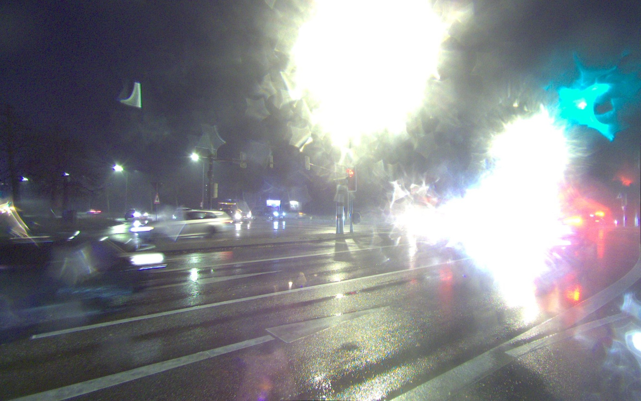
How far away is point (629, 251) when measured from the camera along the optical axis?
34.3 ft

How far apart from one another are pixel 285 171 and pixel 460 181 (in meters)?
27.0

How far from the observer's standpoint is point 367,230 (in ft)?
57.4

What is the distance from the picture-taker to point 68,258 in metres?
4.22

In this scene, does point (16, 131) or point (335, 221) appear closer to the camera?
point (335, 221)

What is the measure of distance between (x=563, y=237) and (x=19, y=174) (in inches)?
1330

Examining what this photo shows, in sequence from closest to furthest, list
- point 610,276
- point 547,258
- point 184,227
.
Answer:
point 610,276
point 547,258
point 184,227

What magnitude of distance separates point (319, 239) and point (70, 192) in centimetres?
2826

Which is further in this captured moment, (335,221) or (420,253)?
(335,221)

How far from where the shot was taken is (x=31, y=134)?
2501 centimetres

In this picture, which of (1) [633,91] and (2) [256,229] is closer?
(1) [633,91]

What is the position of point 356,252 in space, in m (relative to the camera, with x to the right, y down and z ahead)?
(0.99, 1.43, 9.78)

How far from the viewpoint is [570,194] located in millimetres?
9629

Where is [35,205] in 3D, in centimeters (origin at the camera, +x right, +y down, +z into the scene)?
(-3308, 22, 3780)

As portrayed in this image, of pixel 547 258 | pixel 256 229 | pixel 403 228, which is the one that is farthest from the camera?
pixel 256 229

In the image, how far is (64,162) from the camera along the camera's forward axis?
32.5m

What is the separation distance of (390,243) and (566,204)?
562 cm

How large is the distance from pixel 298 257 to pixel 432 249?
15.2 feet

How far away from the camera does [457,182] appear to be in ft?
145

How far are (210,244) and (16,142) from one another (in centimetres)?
2277

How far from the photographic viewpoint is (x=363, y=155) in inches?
683

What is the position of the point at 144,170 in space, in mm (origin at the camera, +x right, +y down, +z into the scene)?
(-41952, -7224, 77250)

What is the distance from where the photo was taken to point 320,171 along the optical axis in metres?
49.3
